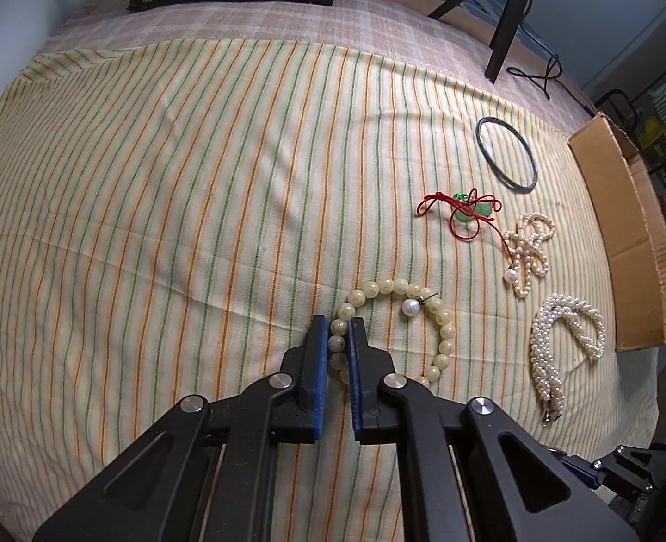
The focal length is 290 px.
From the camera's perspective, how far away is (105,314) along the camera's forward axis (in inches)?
3.77

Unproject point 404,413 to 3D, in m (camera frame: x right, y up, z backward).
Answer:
(0.019, -0.038, -0.067)

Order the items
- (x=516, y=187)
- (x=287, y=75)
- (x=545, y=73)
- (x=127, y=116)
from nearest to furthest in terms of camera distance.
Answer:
(x=127, y=116)
(x=287, y=75)
(x=516, y=187)
(x=545, y=73)

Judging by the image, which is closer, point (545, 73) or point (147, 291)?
point (147, 291)

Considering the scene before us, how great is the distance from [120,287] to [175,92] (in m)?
0.12

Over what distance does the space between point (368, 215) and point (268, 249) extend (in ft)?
0.17

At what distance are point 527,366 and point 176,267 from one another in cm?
19.7

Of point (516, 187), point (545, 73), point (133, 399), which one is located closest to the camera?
point (133, 399)

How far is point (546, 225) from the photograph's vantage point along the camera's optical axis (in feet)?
0.56

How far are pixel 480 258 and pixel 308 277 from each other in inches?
3.81

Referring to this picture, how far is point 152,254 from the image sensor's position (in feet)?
0.35

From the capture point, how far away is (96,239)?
0.329 ft

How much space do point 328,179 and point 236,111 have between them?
0.219 feet

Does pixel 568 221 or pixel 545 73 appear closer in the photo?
pixel 568 221

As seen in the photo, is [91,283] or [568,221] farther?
[568,221]

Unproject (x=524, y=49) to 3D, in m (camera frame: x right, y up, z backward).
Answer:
(0.343, 0.385, -0.299)

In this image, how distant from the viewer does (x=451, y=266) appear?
0.14 m

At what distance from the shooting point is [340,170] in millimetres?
139

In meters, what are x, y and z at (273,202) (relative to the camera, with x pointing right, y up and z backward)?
(-0.028, 0.031, -0.127)

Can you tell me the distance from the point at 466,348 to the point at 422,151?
4.55 inches

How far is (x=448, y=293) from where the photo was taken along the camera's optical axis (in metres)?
0.14

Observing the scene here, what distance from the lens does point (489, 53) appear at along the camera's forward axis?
0.24 meters

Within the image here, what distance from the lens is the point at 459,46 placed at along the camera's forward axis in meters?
0.22
